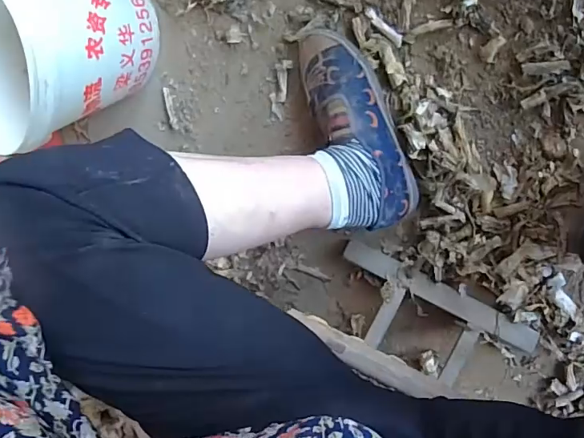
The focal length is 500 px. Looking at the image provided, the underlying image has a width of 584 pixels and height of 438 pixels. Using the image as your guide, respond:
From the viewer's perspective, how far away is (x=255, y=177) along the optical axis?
44.9 centimetres

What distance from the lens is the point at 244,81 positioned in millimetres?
632

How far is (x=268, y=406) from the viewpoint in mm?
378

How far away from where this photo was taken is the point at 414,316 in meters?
0.652

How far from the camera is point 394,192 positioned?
0.537 metres

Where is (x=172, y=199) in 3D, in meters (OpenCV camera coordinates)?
(-0.096, -0.016, 0.390)

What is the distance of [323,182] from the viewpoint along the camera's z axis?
0.489 metres

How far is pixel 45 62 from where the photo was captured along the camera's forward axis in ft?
1.631

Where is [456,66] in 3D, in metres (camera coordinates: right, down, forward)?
(0.180, -0.165, 0.496)

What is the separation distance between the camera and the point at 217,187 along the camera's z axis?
421 millimetres

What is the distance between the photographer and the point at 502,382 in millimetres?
631

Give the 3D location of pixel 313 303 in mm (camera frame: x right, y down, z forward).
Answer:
(32, 125, 732)
